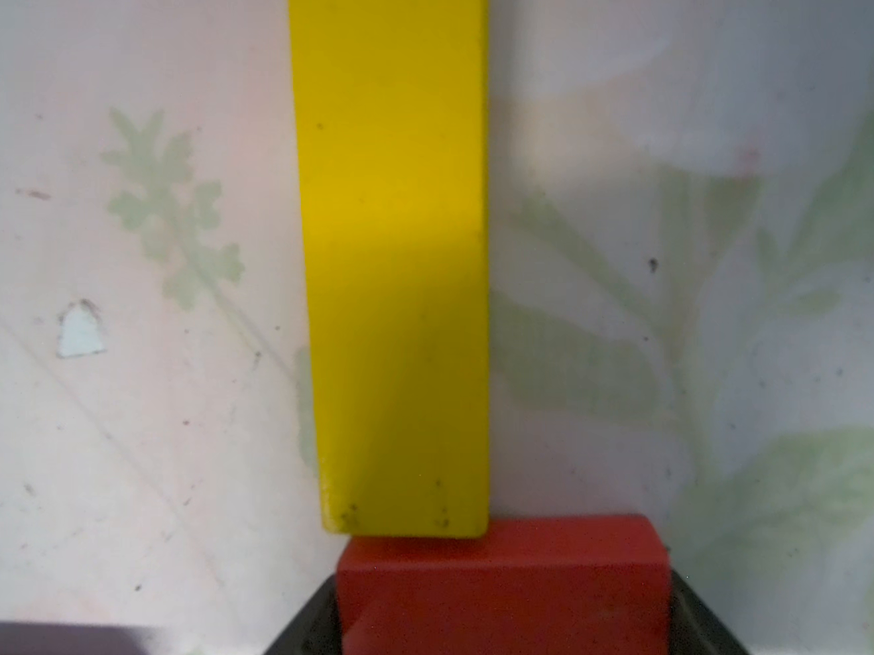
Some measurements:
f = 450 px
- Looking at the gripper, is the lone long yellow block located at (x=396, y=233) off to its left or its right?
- Left
